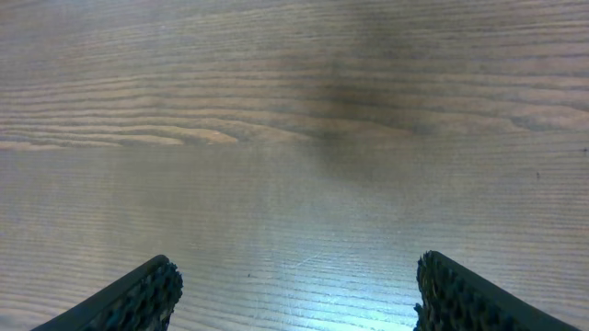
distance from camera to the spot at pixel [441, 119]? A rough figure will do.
26 cm
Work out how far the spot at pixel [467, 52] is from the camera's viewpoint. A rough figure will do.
26 cm
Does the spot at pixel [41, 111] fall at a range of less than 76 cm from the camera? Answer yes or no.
yes
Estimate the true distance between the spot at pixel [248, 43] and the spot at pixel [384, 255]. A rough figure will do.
24 cm
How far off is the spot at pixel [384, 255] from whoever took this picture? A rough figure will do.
25 cm
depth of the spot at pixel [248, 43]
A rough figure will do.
30 cm
